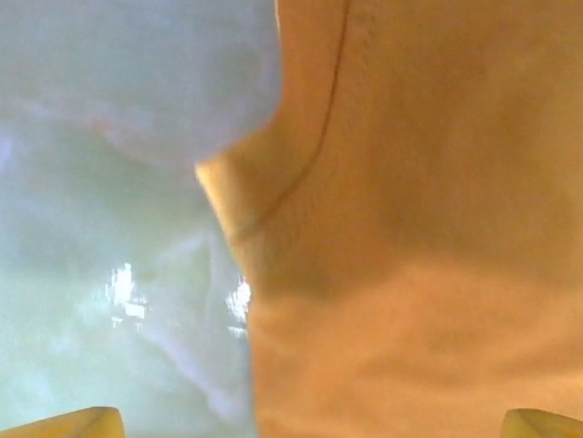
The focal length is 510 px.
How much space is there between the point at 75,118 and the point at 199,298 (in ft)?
0.162

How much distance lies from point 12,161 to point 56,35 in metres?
0.029

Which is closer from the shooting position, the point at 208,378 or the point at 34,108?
the point at 34,108

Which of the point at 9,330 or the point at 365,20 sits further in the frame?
the point at 9,330

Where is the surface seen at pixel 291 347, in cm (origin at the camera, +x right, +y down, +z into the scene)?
(0.0, 3.3, 13.0)

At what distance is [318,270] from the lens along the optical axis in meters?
0.123

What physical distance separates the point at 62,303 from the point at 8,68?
0.055 meters

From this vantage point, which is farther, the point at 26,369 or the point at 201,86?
the point at 26,369

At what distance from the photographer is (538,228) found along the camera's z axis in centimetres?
12.1

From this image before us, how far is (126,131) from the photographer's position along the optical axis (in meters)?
0.113

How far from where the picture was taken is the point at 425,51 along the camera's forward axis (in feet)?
0.355

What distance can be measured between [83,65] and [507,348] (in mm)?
122

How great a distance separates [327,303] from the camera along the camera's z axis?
126 millimetres

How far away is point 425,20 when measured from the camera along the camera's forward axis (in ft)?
0.349

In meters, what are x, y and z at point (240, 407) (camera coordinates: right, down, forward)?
(-0.014, 0.051, 0.135)

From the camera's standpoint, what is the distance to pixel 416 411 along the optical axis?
13.6cm

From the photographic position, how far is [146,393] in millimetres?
133

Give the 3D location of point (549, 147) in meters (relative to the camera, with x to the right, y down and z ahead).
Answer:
(0.059, -0.016, 0.115)

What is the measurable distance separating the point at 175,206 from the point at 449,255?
0.066 m

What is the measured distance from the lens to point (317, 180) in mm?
116

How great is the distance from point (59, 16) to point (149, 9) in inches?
0.73
